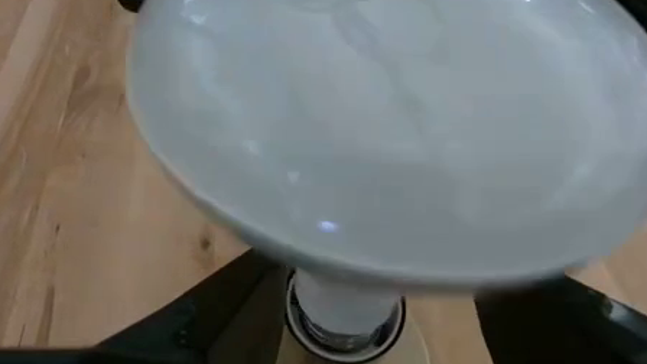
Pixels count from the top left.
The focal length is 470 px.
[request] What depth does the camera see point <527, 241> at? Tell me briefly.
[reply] That's 65 mm.
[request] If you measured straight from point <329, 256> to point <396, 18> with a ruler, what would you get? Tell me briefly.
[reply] I get 45 mm.
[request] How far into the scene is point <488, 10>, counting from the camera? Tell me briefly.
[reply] 84 mm or so.
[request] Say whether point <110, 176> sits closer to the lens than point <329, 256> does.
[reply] No
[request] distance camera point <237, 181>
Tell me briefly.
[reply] Depth: 66 mm.
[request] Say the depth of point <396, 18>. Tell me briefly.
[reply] Somewhere near 82 mm.
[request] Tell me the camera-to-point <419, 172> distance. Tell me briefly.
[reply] 68 mm or so.
